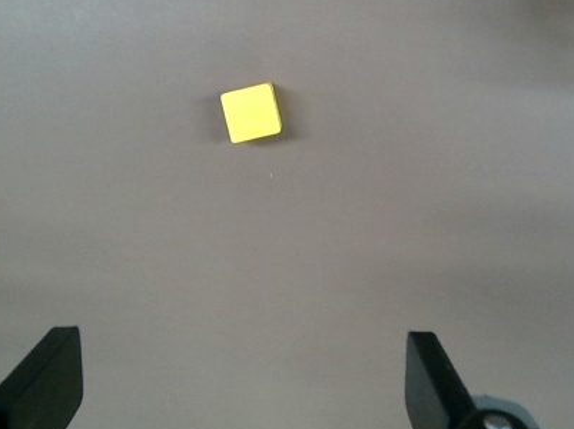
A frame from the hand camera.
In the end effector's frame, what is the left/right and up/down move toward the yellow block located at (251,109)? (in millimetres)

Left: 19 mm; up: 49 mm.

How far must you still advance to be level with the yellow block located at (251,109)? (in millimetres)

381 mm.

